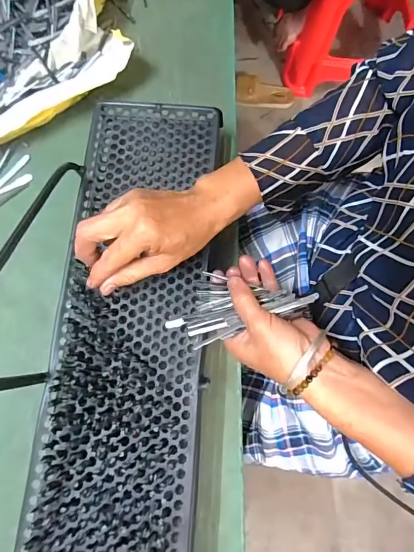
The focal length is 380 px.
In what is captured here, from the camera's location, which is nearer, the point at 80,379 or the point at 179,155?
the point at 80,379

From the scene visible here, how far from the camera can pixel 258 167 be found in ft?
1.119

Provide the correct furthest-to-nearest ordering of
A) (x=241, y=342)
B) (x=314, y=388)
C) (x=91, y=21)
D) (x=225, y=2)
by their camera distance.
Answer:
(x=225, y=2) → (x=91, y=21) → (x=241, y=342) → (x=314, y=388)

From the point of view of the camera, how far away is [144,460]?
36.3 cm

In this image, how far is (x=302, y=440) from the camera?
1.567 ft

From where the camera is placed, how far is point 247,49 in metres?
1.234

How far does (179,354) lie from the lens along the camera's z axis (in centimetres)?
38.3

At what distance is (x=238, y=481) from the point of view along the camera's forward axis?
1.397 ft

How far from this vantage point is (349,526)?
3.225 ft

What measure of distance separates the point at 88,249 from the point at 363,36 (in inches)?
55.02

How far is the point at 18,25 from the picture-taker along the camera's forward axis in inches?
19.48

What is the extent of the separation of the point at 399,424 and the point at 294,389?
8.7 cm

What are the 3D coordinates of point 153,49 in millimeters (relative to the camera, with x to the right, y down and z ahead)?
(-79, -332, 527)

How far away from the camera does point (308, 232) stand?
1.553ft

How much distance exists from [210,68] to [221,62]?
0.019 metres

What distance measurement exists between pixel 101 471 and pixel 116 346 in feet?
0.344

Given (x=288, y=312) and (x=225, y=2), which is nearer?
(x=288, y=312)

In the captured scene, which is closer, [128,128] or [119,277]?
[119,277]

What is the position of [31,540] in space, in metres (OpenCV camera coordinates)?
(-0.143, 0.215, 0.355)

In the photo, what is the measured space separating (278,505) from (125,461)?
76.9 centimetres

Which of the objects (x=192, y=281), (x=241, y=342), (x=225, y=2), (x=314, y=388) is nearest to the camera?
(x=314, y=388)

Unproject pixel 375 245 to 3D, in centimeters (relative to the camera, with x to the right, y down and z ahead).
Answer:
(15.3, -2.8, 32.9)

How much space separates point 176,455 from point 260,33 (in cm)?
136.2
